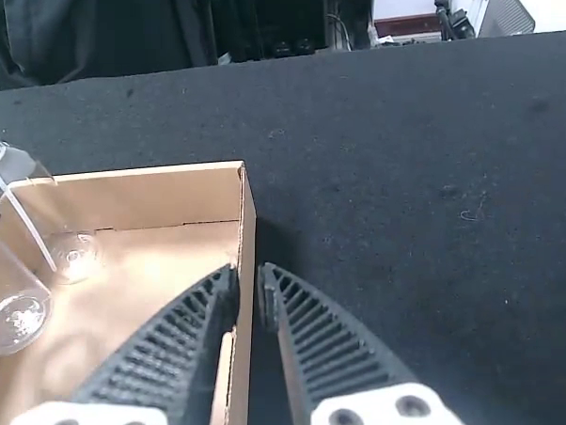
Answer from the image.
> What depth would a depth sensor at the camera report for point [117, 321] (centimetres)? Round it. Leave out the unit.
26
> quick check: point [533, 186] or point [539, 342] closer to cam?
point [539, 342]
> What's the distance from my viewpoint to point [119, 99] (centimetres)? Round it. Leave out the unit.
39
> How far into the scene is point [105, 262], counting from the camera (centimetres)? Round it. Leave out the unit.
29
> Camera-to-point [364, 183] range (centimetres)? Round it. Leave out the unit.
29
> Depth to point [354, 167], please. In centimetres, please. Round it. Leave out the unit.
30
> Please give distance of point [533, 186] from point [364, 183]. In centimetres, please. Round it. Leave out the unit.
10
